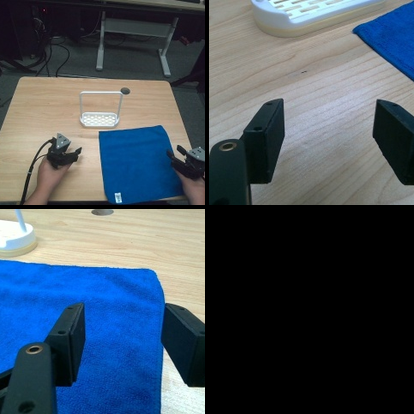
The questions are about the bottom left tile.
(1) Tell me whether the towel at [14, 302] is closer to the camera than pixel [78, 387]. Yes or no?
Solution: No.
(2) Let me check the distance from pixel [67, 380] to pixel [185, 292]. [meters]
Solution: 0.187 m.
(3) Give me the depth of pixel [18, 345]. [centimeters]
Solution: 17.1 cm.
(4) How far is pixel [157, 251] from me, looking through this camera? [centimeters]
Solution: 28.4 cm.
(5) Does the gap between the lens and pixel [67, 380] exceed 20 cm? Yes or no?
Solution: No.
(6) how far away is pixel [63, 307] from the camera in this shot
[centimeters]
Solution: 19.9 cm.
